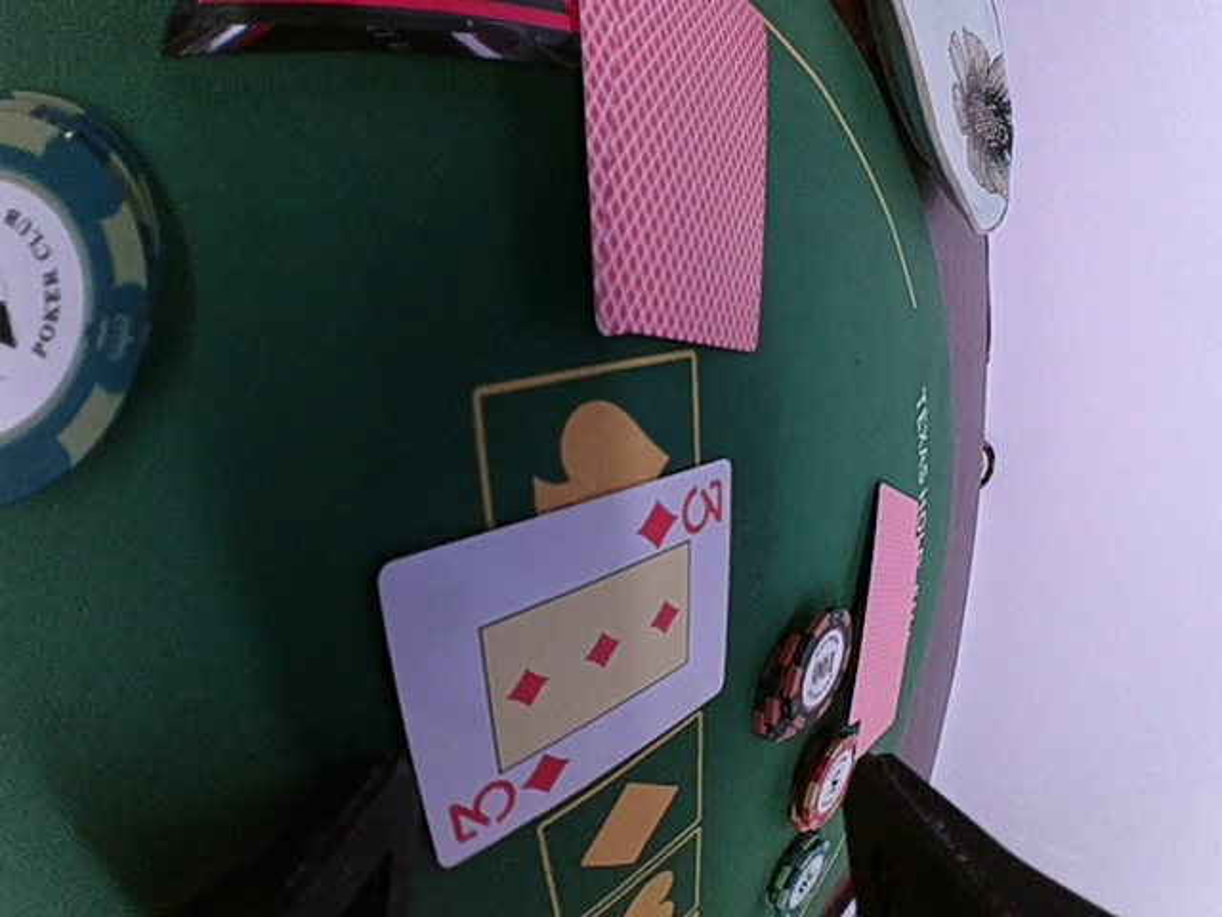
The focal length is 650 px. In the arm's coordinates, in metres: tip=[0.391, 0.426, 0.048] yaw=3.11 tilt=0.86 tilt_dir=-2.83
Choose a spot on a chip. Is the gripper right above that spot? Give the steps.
Chip: at (825, 768)
Going straight down, the gripper lands at: (518, 735)
Offset right in the image ≈ 0.120 m
Offset up in the image ≈ -0.074 m
Image right, in the arm's axes = (cos(yaw), sin(yaw)) = (cos(3.11), sin(3.11)) = (-1.000, 0.032)
Image up, in the arm's axes = (-sin(yaw), cos(yaw)) = (-0.032, -1.000)
Move = offset right × image right + offset up × image up = 0.120 × (-1.000, 0.032) + (-0.074) × (-0.032, -1.000) = (-0.118, 0.078) m
New position = tip + move = (0.391, 0.426) + (-0.118, 0.078) = (0.273, 0.504) m
Length of the move = √((-0.118)² + 0.078²) = 0.141 m
Lined up (within 0.02 m)? 0.141 ≥ 0.02, so no
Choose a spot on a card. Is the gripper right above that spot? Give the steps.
Card: at (554, 639)
Going straight down, the gripper lands at: (518, 735)
Offset right in the image ≈ 0.010 m
Offset up in the image ≈ 0.017 m
Image right, in the arm's axes = (cos(yaw), sin(yaw)) = (cos(3.11), sin(3.11)) = (-1.000, 0.032)
Image up, in the arm's axes = (-sin(yaw), cos(yaw)) = (-0.032, -1.000)
Move = offset right × image right + offset up × image up = 0.010 × (-1.000, 0.032) + 0.017 × (-0.032, -1.000) = (-0.011, -0.017) m
New position = tip + move = (0.391, 0.426) + (-0.011, -0.017) = (0.380, 0.409) m
Length of the move = √((-0.011)² + (-0.017)²) = 0.02025 m
Lined up (within 0.02 m)? 0.02025 ≥ 0.02, so no
